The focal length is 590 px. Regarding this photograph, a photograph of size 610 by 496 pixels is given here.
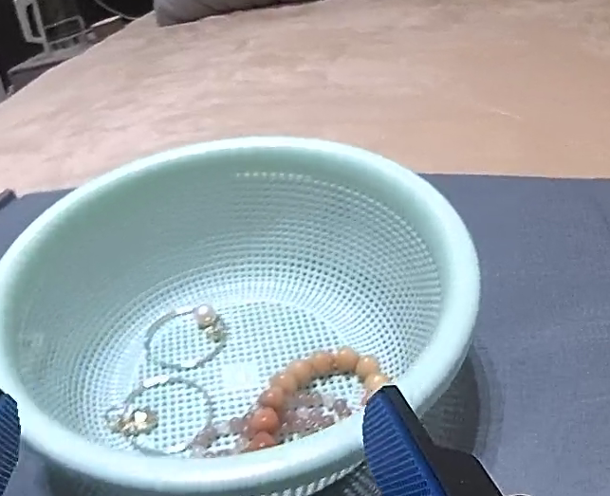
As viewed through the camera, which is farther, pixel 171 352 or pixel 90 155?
pixel 90 155

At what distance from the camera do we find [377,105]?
0.581 meters

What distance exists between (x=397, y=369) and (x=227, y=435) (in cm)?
8.3

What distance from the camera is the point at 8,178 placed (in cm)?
60.0

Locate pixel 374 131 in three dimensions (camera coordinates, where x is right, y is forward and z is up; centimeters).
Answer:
(6.5, 52.0, 10.5)

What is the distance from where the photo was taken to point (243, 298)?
1.053 feet

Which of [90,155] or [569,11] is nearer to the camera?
[90,155]

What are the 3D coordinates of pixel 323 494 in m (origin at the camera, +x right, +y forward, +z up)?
(0.011, 0.223, -0.100)

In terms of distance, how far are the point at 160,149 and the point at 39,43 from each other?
1.411 metres

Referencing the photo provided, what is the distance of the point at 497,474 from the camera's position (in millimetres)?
217

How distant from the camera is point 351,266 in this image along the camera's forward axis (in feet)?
1.002

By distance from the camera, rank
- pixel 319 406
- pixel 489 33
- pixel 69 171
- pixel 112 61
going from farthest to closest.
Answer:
pixel 112 61, pixel 489 33, pixel 69 171, pixel 319 406

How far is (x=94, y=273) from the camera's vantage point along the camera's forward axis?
11.24 inches

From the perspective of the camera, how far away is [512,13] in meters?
0.882

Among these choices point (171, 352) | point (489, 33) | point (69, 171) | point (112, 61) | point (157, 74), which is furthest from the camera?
point (112, 61)

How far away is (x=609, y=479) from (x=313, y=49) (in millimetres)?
739

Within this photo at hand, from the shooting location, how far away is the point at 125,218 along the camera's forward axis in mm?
298

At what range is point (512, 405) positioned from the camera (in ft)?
0.806

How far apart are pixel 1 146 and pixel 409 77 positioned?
55.7 cm

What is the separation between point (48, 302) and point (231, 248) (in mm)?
109

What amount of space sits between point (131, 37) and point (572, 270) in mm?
1224

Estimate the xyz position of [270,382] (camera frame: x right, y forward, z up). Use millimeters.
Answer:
(-15, 261, -61)

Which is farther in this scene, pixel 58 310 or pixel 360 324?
pixel 360 324
